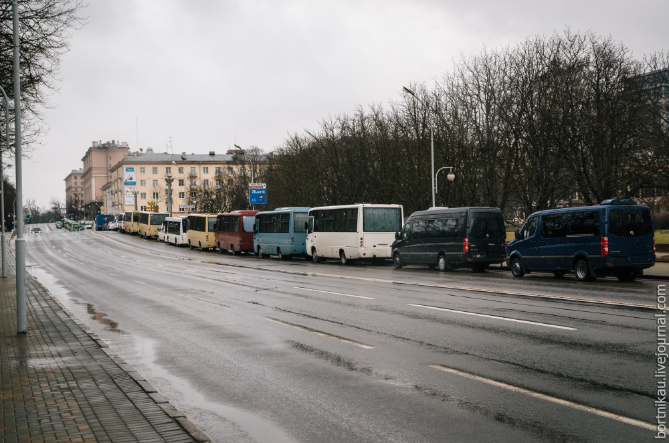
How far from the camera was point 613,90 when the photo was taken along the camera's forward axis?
30.2 metres

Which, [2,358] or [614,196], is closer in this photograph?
[2,358]

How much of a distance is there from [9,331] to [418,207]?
29.9 meters

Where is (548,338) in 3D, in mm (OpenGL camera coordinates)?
(3353, -1836, -9328)

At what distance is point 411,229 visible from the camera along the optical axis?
27.3 metres

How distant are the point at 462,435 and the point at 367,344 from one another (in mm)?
4331

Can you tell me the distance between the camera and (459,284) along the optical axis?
1934cm

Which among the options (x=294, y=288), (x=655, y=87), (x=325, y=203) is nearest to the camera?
(x=294, y=288)

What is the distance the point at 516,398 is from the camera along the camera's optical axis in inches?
247

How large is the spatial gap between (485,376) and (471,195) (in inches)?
1176

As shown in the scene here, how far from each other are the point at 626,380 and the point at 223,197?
246ft

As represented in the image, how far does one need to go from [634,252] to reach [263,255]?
29.0 m

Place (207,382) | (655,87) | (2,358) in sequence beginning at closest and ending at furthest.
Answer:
1. (207,382)
2. (2,358)
3. (655,87)

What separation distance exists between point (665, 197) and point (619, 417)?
1022 inches

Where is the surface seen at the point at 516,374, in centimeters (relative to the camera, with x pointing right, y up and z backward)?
(221, -186, -726)

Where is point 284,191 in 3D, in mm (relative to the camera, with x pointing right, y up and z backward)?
(-4667, 2850, -55844)

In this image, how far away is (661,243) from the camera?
2927 cm

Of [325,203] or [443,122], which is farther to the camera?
[325,203]

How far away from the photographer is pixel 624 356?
7949mm

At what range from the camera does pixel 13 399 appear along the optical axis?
22.0 ft

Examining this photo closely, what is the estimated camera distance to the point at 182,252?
50094 millimetres

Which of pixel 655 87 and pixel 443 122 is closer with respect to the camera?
pixel 655 87

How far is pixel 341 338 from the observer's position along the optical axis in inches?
398
